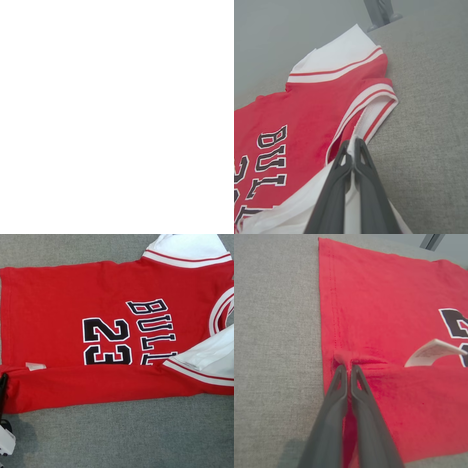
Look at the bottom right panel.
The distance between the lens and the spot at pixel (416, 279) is 215 millimeters.
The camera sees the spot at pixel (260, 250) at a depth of 190 millimeters.
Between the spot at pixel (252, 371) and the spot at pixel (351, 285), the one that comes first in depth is the spot at pixel (252, 371).
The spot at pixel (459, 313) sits 196 millimeters from the camera.
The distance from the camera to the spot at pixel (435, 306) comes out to 192 millimeters.
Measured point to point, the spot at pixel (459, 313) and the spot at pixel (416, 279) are 70 millimeters apart.
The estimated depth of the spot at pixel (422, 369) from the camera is 136 millimeters.
